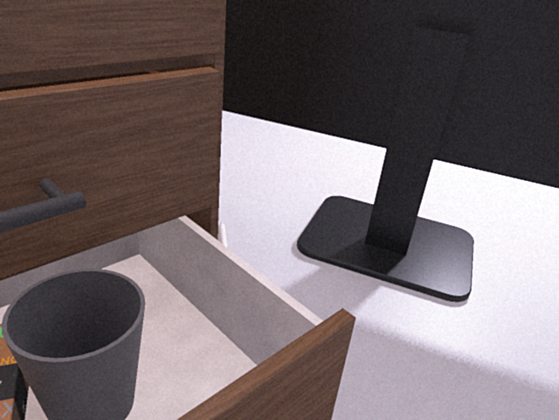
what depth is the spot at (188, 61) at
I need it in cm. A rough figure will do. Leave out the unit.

34

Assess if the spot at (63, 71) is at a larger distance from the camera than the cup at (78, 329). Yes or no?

No.

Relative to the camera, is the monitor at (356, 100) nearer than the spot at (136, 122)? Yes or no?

No.

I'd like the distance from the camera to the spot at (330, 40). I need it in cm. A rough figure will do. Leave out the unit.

54

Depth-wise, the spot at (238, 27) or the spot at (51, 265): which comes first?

spot at (51, 265)

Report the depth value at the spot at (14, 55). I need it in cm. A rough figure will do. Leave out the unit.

25

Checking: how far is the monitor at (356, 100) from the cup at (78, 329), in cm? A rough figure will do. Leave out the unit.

39

